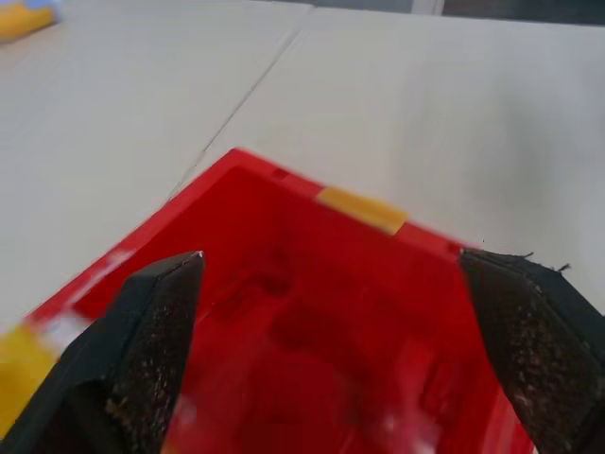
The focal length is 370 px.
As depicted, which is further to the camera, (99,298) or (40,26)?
(40,26)

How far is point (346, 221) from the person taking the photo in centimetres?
16.0

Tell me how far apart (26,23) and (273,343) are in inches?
24.39

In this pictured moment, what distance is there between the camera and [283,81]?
365 millimetres

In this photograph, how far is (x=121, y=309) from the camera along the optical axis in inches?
2.64

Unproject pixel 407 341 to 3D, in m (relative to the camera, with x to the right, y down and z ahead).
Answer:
(0.053, 0.057, 0.186)

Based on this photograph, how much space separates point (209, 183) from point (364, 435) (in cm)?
13.2

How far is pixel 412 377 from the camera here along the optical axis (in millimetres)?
178

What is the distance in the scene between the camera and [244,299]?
0.668 ft

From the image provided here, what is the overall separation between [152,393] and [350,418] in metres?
0.125

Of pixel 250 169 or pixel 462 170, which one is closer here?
pixel 250 169

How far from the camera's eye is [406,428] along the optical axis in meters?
0.165

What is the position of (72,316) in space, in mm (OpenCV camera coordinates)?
(-81, 31, 130)

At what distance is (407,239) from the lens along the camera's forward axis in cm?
14.8

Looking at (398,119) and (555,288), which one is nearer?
(555,288)

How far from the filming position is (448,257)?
142 millimetres

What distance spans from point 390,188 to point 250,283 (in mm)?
116

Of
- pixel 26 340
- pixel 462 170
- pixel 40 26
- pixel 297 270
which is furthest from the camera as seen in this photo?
pixel 40 26

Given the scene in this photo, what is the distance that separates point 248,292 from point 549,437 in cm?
15.8

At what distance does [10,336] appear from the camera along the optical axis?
4.93 inches

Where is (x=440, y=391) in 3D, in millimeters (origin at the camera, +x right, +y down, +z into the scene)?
(65, 76, 174)

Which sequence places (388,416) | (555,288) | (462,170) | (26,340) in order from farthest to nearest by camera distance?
1. (462,170)
2. (388,416)
3. (26,340)
4. (555,288)

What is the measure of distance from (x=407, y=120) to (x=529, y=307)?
26.8 centimetres
